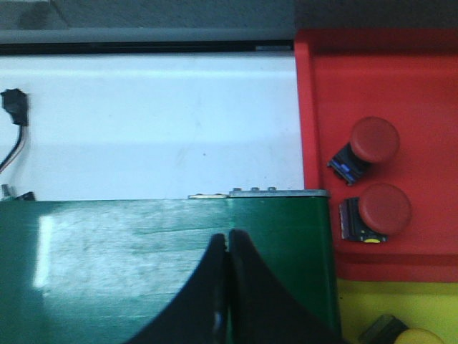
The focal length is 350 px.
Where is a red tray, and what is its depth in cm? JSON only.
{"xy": [396, 75], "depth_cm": 37.2}
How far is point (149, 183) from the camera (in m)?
0.353
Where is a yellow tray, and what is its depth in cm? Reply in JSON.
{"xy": [426, 306], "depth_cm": 30.7}
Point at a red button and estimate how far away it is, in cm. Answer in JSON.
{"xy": [385, 208], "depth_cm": 26.0}
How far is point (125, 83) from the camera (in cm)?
38.5
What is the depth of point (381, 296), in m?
0.311
